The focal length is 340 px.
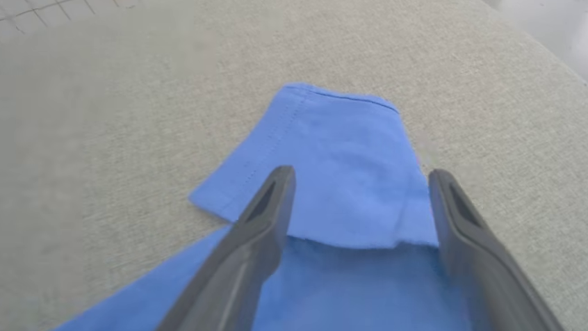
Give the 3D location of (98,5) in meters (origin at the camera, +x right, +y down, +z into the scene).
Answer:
(-0.405, -0.336, 0.765)

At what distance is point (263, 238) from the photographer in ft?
0.279

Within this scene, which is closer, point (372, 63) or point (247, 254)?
point (247, 254)

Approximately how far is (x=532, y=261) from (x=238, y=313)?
0.144 m

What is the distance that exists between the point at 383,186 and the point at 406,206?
0.051 feet

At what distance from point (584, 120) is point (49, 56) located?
0.392 metres

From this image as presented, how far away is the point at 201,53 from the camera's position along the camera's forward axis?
26.7 centimetres

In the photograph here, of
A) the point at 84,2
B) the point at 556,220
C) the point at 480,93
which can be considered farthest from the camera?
the point at 84,2

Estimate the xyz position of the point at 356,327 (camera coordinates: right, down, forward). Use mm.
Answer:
(25, 63, 135)

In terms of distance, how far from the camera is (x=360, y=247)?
0.479 feet

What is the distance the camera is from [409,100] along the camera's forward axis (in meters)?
0.216

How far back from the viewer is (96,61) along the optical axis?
0.279m

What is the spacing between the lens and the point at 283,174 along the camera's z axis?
10.5 centimetres

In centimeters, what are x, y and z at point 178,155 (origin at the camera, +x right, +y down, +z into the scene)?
(-6.5, -0.6, 21.0)

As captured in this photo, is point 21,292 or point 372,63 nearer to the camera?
point 21,292

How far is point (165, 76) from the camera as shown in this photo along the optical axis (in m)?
0.255

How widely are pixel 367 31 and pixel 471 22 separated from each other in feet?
0.295

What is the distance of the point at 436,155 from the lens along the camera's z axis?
0.189 m

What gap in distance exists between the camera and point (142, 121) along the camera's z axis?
0.230m

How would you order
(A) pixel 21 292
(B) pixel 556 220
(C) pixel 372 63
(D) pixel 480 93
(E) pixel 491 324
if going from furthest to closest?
(C) pixel 372 63 > (D) pixel 480 93 > (A) pixel 21 292 > (B) pixel 556 220 > (E) pixel 491 324

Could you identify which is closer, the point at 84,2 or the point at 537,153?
the point at 537,153

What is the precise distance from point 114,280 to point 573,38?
3.300 ft

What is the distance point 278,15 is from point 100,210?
19.5cm
